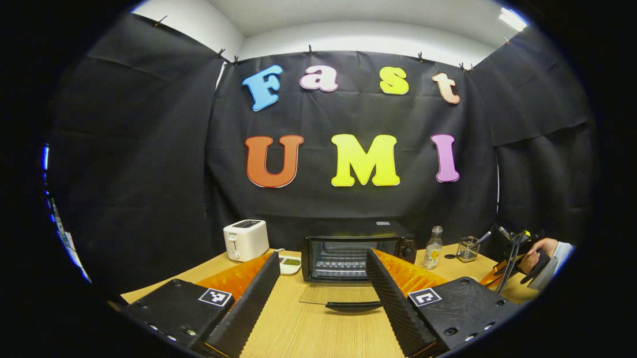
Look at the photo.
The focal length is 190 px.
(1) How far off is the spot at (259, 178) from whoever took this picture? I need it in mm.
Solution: 893 mm.
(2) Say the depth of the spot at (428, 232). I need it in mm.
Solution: 767 mm.
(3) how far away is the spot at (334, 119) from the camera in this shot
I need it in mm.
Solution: 899 mm.
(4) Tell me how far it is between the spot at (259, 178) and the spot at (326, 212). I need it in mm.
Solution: 381 mm.
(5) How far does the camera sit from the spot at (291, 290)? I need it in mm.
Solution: 445 mm.
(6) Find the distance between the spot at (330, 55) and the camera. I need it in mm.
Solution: 925 mm.
